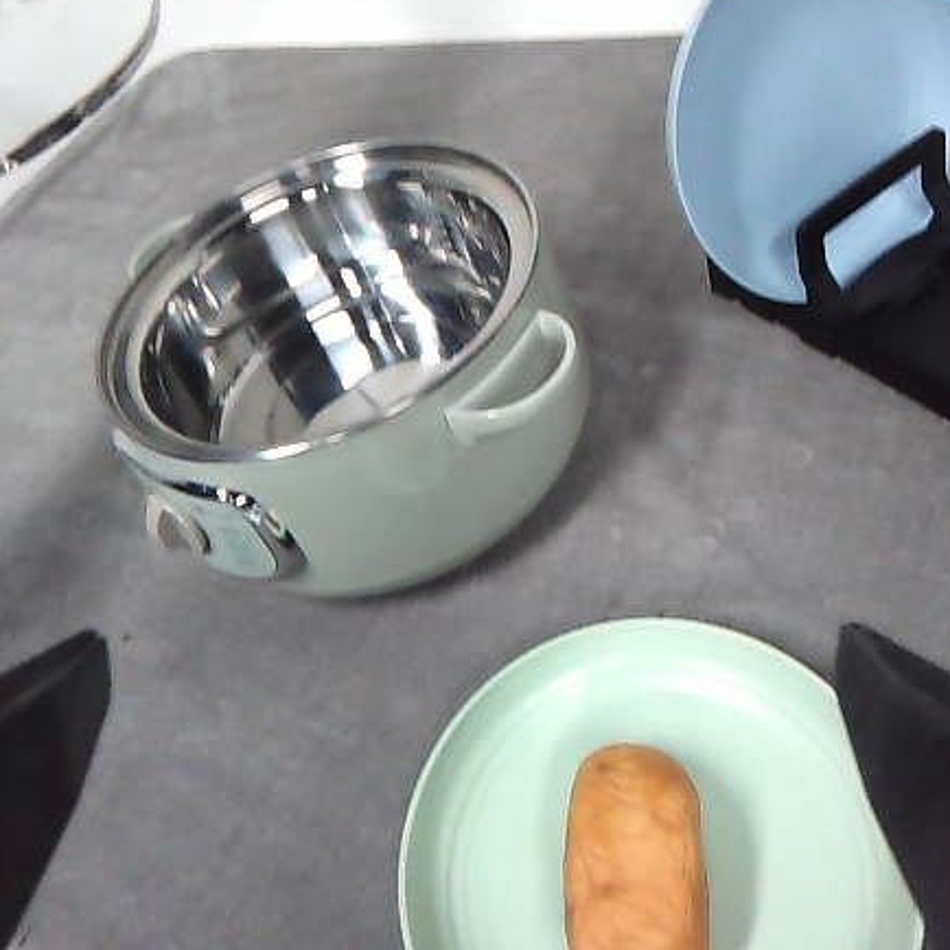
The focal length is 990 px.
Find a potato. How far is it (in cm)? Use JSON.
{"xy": [635, 867], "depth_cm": 35.4}
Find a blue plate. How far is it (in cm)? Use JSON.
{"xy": [826, 53], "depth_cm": 54.1}
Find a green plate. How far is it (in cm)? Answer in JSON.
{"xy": [800, 867], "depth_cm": 38.3}
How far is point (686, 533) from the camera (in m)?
0.503
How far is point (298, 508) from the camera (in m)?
0.449
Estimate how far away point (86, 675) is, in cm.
10.3
